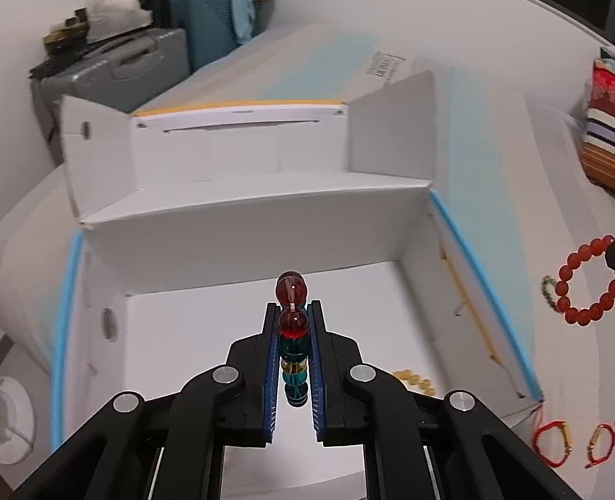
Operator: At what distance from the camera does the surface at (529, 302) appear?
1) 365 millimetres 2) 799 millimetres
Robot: 1
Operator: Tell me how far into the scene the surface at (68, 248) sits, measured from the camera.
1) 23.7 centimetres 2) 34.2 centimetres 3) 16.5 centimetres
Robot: 2
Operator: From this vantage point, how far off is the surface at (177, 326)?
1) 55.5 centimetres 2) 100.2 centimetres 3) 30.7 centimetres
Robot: 3
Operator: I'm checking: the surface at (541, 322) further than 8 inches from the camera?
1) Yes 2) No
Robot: 1
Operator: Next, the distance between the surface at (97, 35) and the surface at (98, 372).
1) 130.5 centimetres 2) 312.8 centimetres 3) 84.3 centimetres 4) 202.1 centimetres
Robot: 3
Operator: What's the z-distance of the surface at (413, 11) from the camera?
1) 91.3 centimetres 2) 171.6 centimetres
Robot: 1
